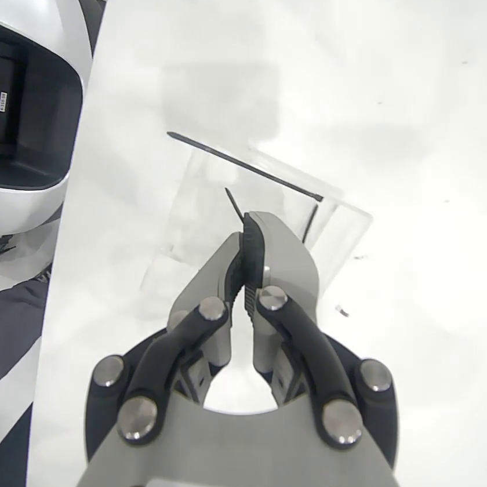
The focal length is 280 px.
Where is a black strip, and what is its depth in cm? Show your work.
Pixel: (177, 135)
Opposite edges: (166, 131), (322, 200)
Apparent span = sqrt((322 - 166)**2 + (200 - 131)**2) = 171 px
True span ~ 10.5 cm
Distance from the camera = focal length * true span / apparent span = 280 * 10.5 / 171 = 17.2 cm
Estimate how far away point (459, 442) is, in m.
0.24
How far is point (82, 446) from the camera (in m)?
0.27
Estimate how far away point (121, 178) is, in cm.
17.9
